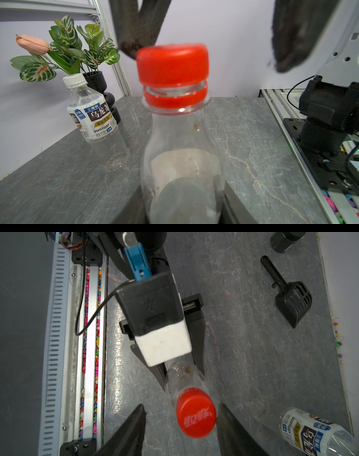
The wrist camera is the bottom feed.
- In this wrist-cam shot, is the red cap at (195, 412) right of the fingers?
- Yes.
